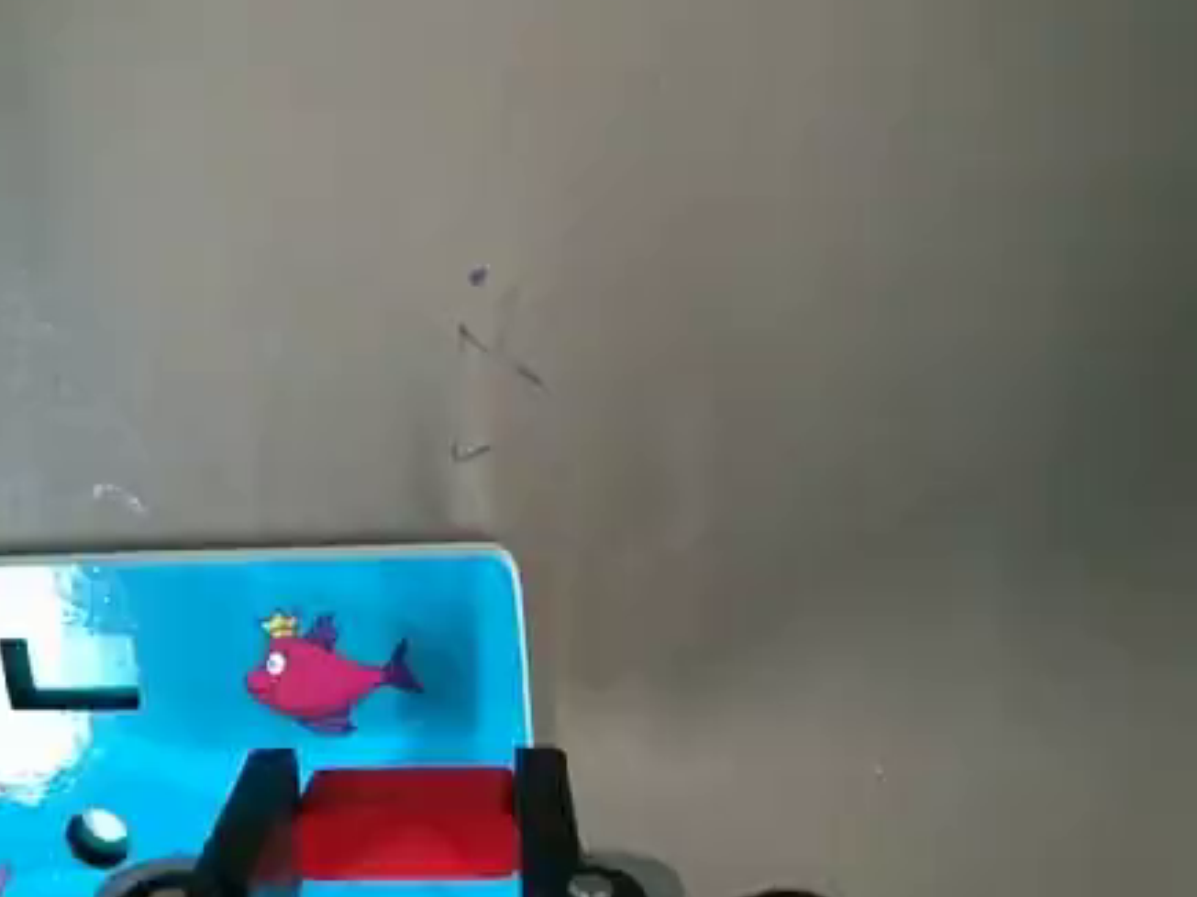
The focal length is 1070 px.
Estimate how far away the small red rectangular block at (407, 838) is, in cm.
14.6
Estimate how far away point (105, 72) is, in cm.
17.0
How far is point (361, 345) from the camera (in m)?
0.17
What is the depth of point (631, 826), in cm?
18.6
